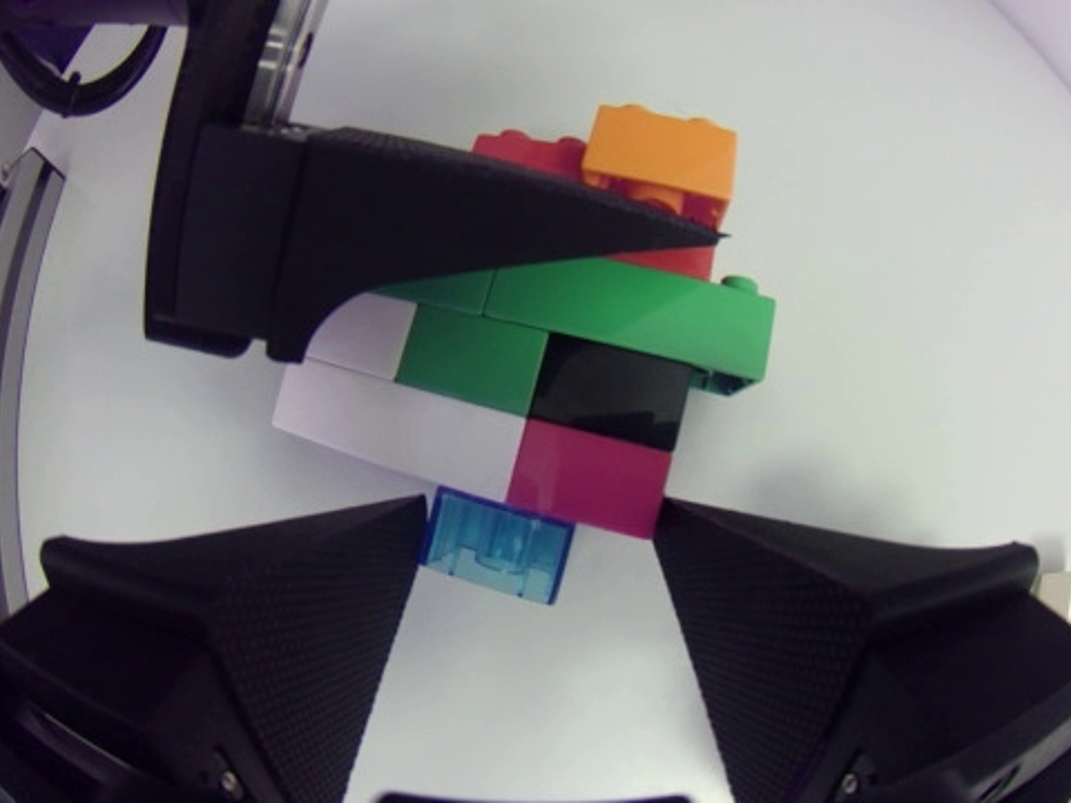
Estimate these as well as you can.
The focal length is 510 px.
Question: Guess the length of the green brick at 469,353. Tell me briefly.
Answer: Around 1.3 inches, longest side.

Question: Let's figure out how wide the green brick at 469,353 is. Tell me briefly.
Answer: Just about 0.8 inches.

